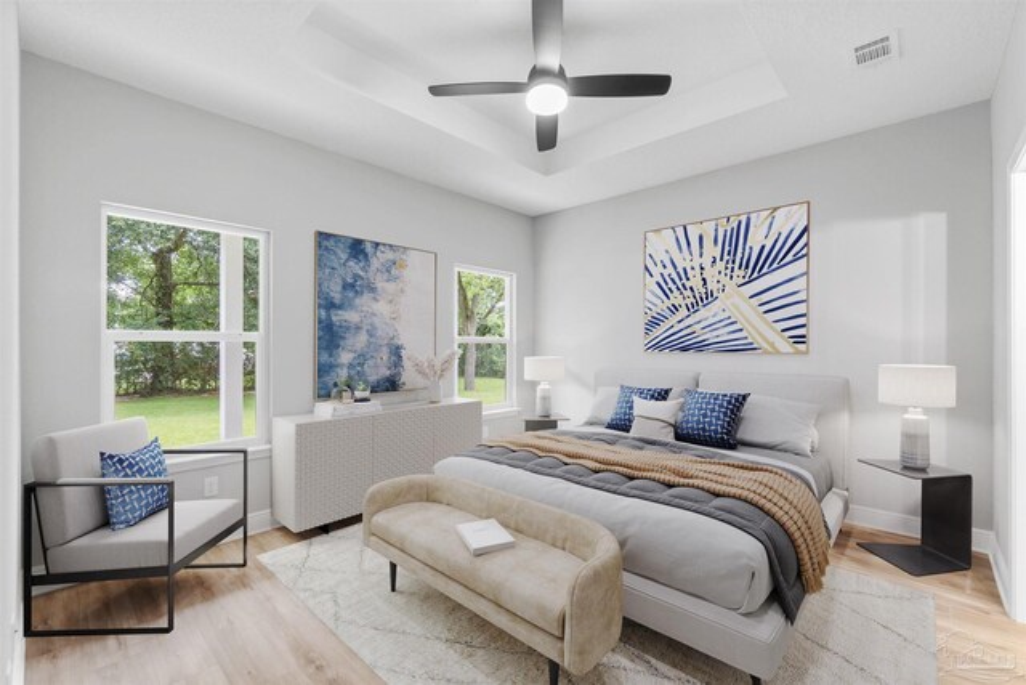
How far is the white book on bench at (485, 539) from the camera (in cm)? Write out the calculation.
Opposite edges: (463, 543), (509, 531)
True span: about 21.0 cm
Apparent span = sqrt((509 - 463)^2 + (543 - 531)^2) = 48 px
Focal length: about 490 px
Distance from the camera = focal length * true span / apparent span = 490 * 21.0 / 48 = 214.4 cm
